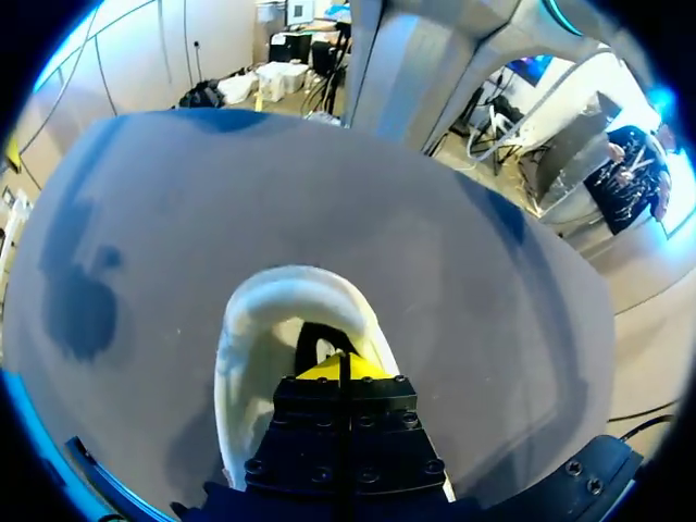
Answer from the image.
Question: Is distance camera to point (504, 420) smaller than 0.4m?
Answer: Yes.

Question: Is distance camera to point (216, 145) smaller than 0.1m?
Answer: No.

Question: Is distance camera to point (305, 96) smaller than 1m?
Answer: No.

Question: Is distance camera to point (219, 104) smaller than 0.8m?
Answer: No.

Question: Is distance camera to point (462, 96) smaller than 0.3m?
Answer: No.

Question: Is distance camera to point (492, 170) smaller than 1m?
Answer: No.

